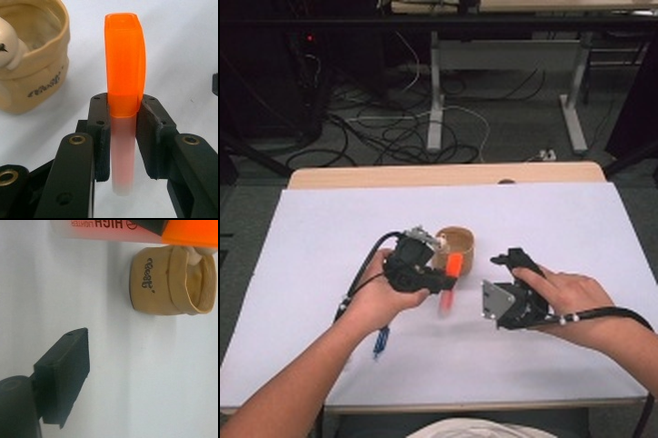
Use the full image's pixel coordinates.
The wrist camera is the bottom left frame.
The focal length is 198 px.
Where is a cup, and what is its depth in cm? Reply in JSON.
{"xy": [173, 282], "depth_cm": 18.5}
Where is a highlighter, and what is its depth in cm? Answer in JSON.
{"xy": [149, 229], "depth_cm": 11.0}
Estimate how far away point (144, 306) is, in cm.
22.1
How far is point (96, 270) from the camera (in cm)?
20.0
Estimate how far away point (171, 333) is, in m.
0.291
